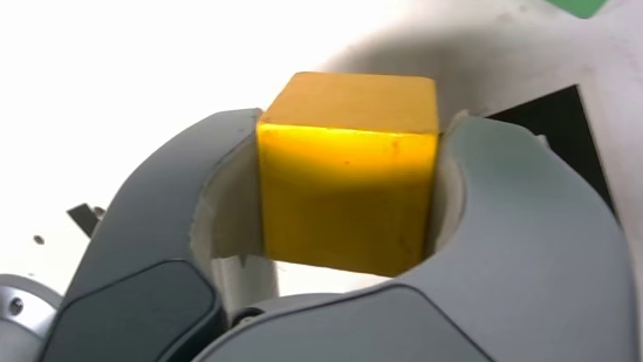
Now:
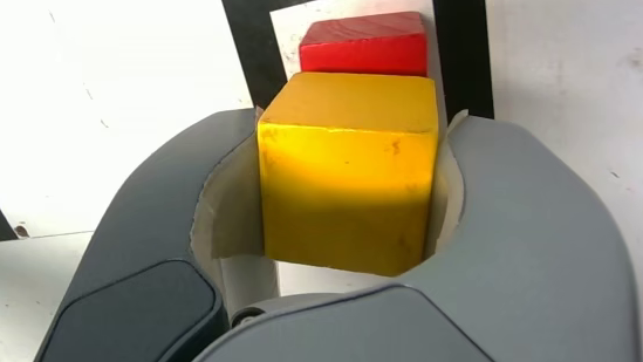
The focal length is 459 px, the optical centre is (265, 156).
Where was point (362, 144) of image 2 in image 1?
moved
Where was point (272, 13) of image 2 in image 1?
hidden
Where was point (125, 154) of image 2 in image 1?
[301, 287]
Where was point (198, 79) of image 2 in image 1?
hidden
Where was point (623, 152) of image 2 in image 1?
out of view
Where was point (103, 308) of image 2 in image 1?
on the gripper
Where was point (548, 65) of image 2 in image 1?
out of view
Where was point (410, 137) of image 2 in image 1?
moved
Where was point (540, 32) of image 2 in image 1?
out of view
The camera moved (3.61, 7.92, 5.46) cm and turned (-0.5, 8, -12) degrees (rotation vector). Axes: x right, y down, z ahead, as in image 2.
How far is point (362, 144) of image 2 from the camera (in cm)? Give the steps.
In image 1: it moved, so can't triangulate
Estimated depth ≈ 10.0 cm
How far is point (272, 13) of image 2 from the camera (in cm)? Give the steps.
In image 1: hidden, so can't triangulate
Estimated depth ≈ 18.4 cm
